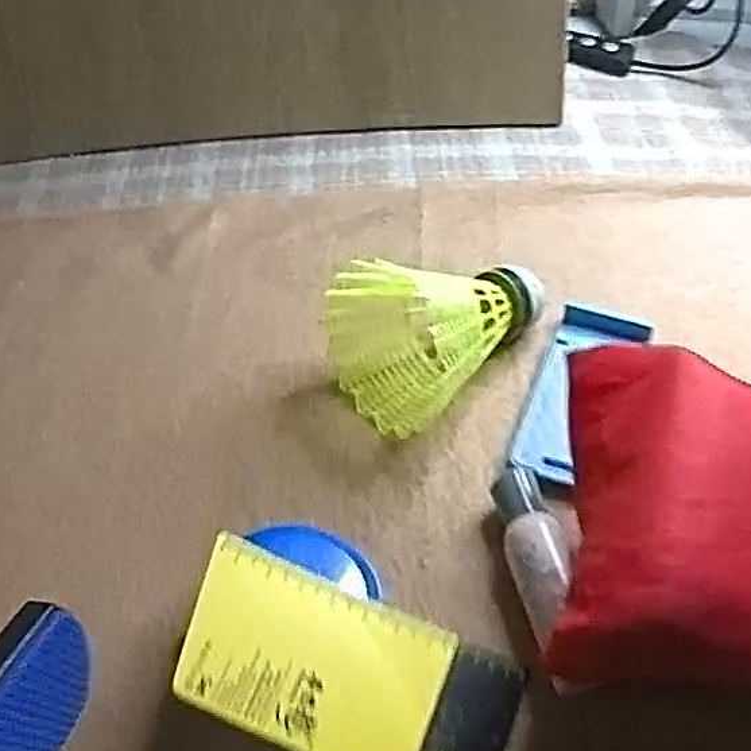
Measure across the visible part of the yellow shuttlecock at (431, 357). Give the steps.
Physical size: about 5.7 cm
Edges: (427, 431), (436, 269)
Size in the image = sqrt((436 - 427)^2 + (431 - 269)^2) = 162 px
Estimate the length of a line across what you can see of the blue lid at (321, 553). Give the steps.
Physical size: about 4.1 cm
Edges: (266, 526), (381, 584)
Size in the image = sqrt((381 - 266)^2 + (584 - 526)^2) = 129 px
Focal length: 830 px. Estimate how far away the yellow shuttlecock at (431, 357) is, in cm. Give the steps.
Distance = focal length * physical size / size in the image = 830 * 5.7 / 162 = 29.2 cm
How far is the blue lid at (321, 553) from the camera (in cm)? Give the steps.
Distance = focal length * physical size / size in the image = 830 * 4.1 / 129 = 26.4 cm
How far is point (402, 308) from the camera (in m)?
0.278
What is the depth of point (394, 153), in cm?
41.4
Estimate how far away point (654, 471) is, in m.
0.224
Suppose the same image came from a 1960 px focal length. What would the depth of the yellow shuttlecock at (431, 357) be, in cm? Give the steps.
Distance = focal length * physical size / size in the image = 1960 * 5.7 / 162 = 69.0 cm
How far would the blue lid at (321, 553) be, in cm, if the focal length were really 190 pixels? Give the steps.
Distance = focal length * physical size / size in the image = 190 * 4.1 / 129 = 6.0 cm
